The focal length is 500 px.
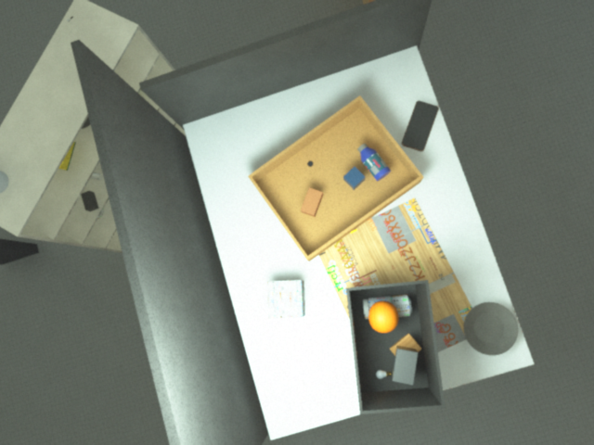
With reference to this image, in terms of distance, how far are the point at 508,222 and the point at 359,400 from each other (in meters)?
1.470

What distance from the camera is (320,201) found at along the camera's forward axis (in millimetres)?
1493

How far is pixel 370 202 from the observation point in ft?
4.871

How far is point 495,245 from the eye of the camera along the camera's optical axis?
2337 mm

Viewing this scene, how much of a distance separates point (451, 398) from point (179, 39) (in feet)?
7.304

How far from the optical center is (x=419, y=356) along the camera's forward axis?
1.411 metres

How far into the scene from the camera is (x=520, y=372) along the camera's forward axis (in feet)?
7.394

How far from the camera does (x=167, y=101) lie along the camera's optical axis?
4.601 ft

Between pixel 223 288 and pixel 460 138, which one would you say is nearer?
pixel 223 288

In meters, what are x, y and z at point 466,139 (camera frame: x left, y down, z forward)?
(-0.811, -0.397, 2.415)

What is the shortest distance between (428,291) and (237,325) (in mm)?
657

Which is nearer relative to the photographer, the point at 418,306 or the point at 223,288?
the point at 418,306

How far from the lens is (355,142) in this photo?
151.4cm

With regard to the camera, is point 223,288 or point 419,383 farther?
point 223,288

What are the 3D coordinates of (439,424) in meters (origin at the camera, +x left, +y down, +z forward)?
(-0.639, 0.905, 2.263)

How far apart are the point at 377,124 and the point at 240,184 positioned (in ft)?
1.458

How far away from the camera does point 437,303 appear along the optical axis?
1427 mm
